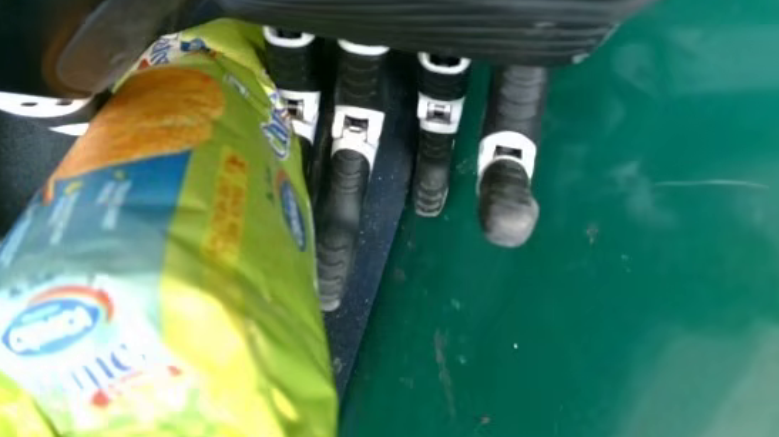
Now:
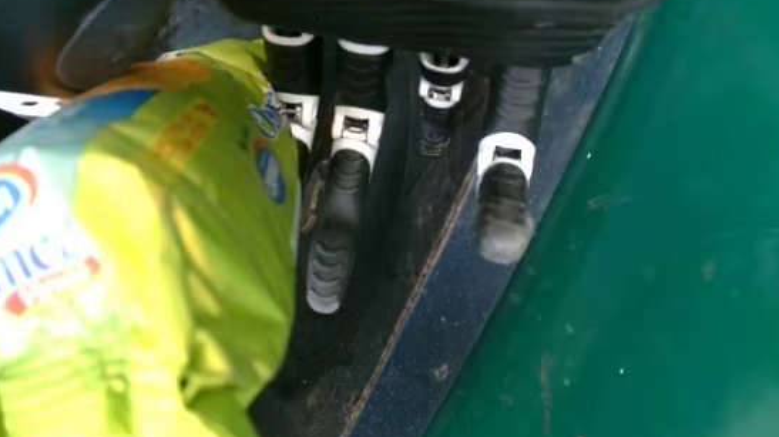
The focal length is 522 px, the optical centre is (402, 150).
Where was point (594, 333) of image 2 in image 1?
[484, 308]
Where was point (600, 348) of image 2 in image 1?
[492, 323]
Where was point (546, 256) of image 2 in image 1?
[423, 227]
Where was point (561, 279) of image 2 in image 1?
[442, 251]
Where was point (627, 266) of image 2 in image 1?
hidden
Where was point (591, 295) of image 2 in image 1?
[475, 267]
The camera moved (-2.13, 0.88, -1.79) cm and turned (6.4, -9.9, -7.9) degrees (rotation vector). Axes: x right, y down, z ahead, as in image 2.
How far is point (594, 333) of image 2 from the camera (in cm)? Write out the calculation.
Same point in image 1: (484, 308)
Lens distortion: too large to triangulate
Estimated depth ≈ 16.0 cm
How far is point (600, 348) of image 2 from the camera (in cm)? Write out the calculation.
Same point in image 1: (492, 323)
Lens distortion: too large to triangulate
Estimated depth ≈ 15.6 cm
